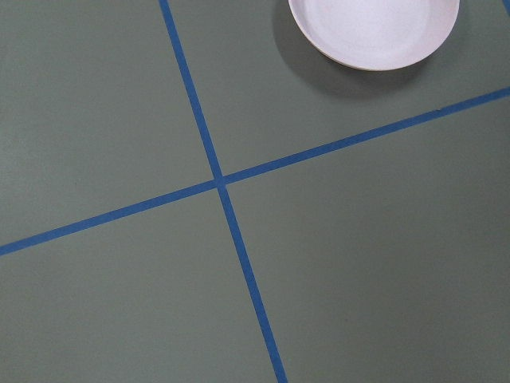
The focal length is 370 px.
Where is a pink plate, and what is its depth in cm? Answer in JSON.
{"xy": [369, 35], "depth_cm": 44.0}
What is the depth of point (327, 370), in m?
0.392
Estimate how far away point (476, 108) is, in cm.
43.4
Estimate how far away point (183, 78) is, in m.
0.432
